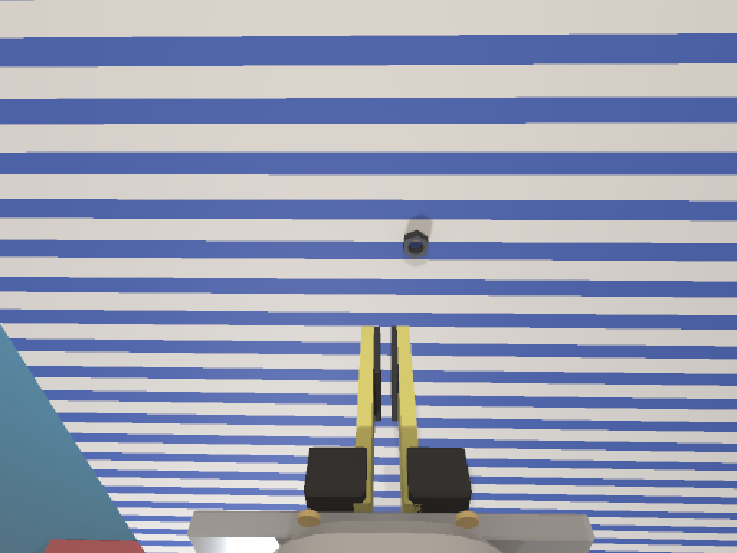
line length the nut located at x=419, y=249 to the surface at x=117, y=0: 7 in.
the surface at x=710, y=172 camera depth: 9 in.
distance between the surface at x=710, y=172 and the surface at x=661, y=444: 9 in.
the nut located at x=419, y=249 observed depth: 10 in.
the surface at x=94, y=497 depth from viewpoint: 84 in.
